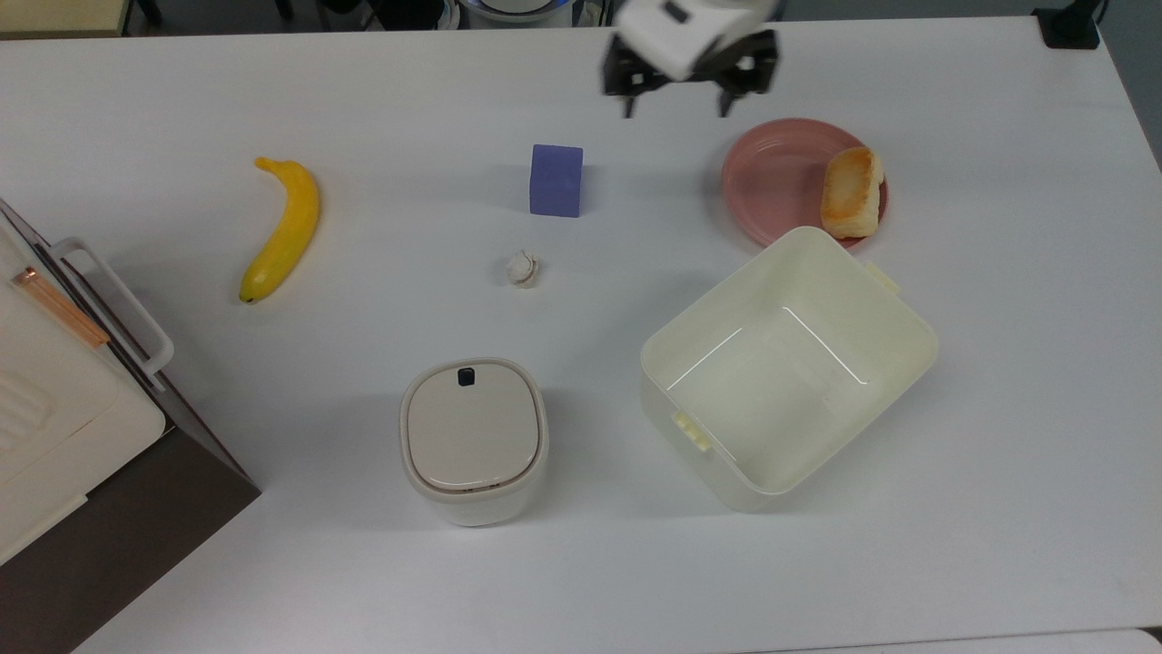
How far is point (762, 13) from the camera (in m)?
0.586
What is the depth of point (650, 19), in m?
0.567
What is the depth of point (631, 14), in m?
0.570
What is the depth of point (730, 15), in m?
0.562
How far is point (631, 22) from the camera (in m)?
0.570
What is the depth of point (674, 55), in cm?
56.6
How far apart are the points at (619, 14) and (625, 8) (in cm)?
0.6
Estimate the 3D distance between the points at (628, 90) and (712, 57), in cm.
10.4
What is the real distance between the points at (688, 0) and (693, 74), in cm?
14.1
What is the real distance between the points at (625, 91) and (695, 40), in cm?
16.2
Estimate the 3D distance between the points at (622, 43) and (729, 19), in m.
0.129
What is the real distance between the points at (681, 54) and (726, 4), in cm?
4.6
